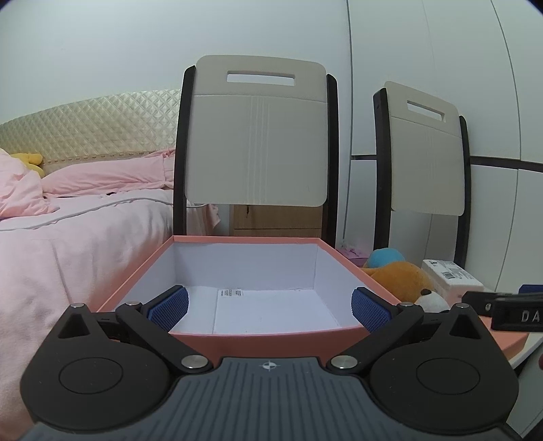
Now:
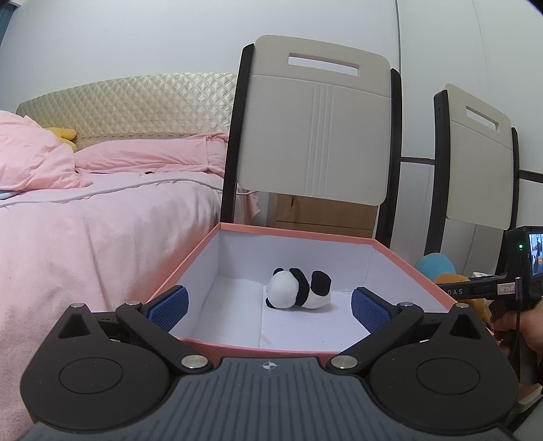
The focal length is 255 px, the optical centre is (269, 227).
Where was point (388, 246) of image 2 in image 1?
[331, 243]
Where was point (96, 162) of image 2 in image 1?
[62, 186]
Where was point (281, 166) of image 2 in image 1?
[224, 178]
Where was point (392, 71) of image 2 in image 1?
[327, 77]
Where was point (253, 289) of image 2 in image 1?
[207, 294]
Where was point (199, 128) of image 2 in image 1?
[157, 144]
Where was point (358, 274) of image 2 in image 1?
[306, 273]
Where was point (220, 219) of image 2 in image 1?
[173, 233]
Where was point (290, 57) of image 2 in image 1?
[229, 74]
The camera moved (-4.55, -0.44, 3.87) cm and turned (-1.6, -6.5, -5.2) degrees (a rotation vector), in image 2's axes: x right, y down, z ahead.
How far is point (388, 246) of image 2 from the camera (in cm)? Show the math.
Same point in image 1: (331, 243)
Lens distortion: too large to triangulate
Depth: about 46.5 cm
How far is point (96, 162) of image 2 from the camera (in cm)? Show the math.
Same point in image 1: (62, 186)
Lens distortion: too large to triangulate
Depth: about 73.4 cm
